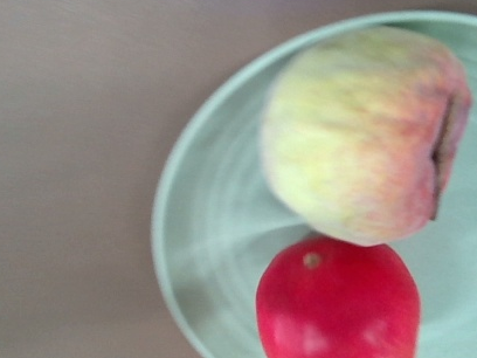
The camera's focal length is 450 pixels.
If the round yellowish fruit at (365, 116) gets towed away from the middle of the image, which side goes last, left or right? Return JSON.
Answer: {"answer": "left"}
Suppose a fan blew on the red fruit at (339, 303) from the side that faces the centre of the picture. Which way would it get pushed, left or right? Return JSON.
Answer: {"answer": "right"}
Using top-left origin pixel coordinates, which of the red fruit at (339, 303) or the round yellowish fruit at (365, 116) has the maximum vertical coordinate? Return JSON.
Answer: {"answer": "the red fruit"}
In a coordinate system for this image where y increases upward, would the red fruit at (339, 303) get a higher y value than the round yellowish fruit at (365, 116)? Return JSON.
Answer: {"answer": "no"}
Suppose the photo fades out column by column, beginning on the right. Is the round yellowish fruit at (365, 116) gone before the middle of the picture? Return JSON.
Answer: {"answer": "yes"}
